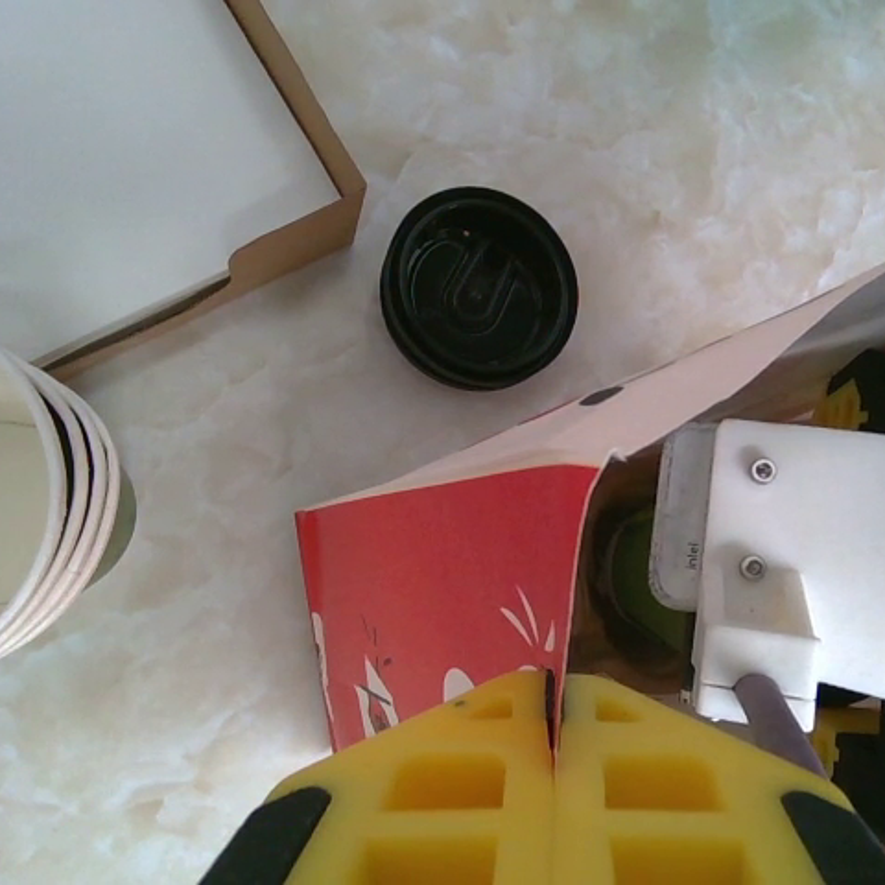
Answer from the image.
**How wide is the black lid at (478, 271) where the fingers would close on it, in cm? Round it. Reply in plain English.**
Width-wise, the black lid at (478, 271) comes in at 9 cm.

